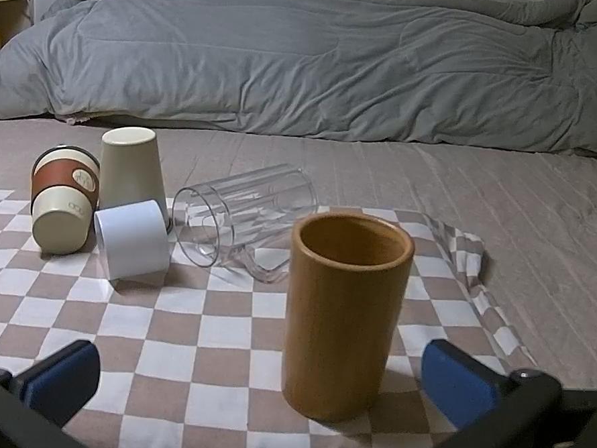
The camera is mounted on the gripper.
Is the tall wooden cup at [345, 314] narrow enough for a parallel gripper with a 3.5 cm stroke? Answer: No.
Compared to the checkered cloth at [187, 324], does the brown-banded cup at [63, 197] lie to the left or the right in this wrist-camera image? Answer: Left.
Which is it for the tall wooden cup at [345, 314] to reach the brown-banded cup at [63, 197]: farther from the camera, or closer to it? Answer: Farther.
Given the tall wooden cup at [345, 314], is the cream cup at [133, 167] left or right of it in the image? Answer: Left.
